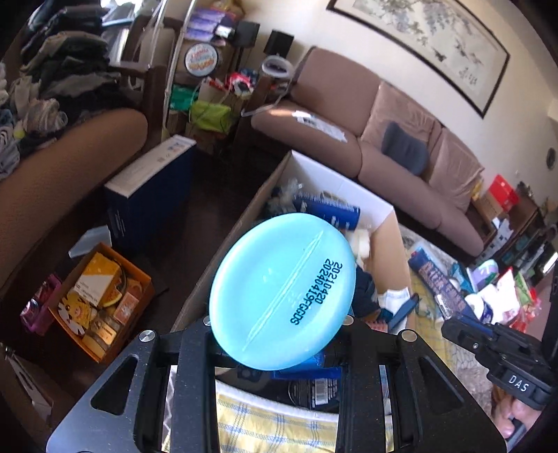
[INFO] the surface at (x=432, y=217) depth estimate: 1027 millimetres.
[INFO] the surface at (x=319, y=106)–the surface at (x=280, y=153) distance: 586 millimetres.
[INFO] distance between the surface at (x=322, y=104) and the surface at (x=342, y=63): 379 millimetres.
[INFO] the surface at (x=432, y=217) distance from the surface at (x=339, y=46): 1407 millimetres.
[INFO] the surface at (x=339, y=46) z distance from camera: 1174 millimetres.
[INFO] closest between the surface at (x=280, y=153) and the surface at (x=319, y=106): The surface at (x=280, y=153).
